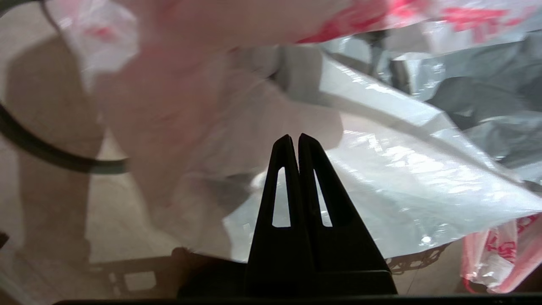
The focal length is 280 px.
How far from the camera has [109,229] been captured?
1.832 ft

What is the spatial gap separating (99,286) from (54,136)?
1.320 feet

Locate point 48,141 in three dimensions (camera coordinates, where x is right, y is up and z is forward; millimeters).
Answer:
(-358, 21, 445)

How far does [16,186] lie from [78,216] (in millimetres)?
109

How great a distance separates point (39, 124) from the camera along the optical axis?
427 mm

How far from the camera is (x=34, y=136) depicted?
436 mm

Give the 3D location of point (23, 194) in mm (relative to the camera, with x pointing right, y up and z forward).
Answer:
(-437, -70, 488)

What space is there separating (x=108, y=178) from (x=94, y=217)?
10.7cm

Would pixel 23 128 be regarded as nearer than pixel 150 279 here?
Yes

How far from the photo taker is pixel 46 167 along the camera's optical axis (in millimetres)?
467

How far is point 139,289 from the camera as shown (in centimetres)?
66.6

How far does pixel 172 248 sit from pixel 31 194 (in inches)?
10.87

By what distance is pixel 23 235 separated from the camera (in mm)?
535

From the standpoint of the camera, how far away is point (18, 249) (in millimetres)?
551

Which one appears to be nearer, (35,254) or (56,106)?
(56,106)

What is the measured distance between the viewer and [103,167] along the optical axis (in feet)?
1.57

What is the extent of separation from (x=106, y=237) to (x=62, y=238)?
3.23 inches

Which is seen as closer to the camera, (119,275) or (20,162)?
(20,162)

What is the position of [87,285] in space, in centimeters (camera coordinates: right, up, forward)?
(-42.4, -30.7, 63.9)

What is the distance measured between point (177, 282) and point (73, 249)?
23.6 cm

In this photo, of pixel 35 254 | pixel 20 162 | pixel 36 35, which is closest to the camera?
pixel 36 35

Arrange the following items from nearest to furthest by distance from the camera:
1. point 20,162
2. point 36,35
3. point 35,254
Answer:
point 36,35 < point 20,162 < point 35,254

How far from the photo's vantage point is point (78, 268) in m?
0.61
